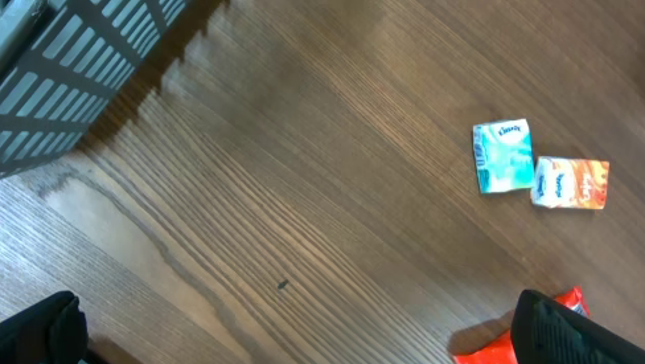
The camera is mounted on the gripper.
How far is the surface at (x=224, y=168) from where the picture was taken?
42.7 cm
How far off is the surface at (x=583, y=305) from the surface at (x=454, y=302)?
15.6 cm
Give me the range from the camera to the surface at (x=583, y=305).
50.5 cm
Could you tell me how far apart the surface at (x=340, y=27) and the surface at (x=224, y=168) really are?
18.9 cm
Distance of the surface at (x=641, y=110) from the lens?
50.6 cm
